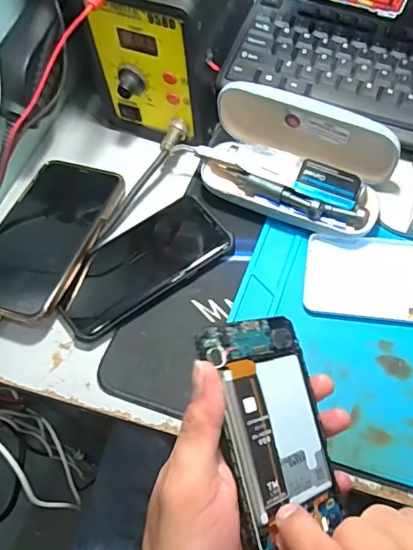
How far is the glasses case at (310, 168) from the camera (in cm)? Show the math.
Opposite edges: (195, 148), (379, 211)
Actual span ~ 16.7 cm
Span in the image = sqrt((379 - 195)**2 + (211 - 148)**2) = 194 px
Focal length ~ 480 px
Depth = focal length * actual span / span in the image = 480 * 16.7 / 194 = 41.3 cm
